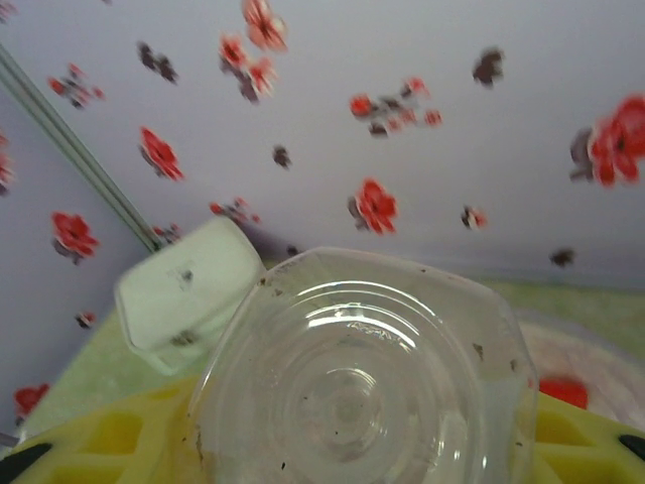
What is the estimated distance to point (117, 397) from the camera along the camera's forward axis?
67.3cm

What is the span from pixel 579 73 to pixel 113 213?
2.988 ft

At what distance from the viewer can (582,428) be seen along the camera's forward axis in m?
0.064

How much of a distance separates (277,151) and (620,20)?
45.1 centimetres

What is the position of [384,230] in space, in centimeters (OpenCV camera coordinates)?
(10.3, -2.1, 68.2)

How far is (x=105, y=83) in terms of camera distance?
0.659 metres

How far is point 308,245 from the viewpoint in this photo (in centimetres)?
78.9

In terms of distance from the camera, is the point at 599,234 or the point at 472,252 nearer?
the point at 599,234

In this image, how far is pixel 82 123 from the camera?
0.759m

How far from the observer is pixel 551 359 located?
51.3 centimetres

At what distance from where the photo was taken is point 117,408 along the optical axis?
7.0 centimetres

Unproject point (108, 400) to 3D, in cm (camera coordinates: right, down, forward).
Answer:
(-37.7, 27.5, 67.5)

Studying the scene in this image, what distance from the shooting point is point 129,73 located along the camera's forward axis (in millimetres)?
626

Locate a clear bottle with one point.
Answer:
(363, 344)

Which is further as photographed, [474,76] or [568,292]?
[568,292]

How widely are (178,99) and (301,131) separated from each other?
215 millimetres

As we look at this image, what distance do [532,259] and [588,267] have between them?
7.6cm

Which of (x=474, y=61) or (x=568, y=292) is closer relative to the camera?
(x=474, y=61)
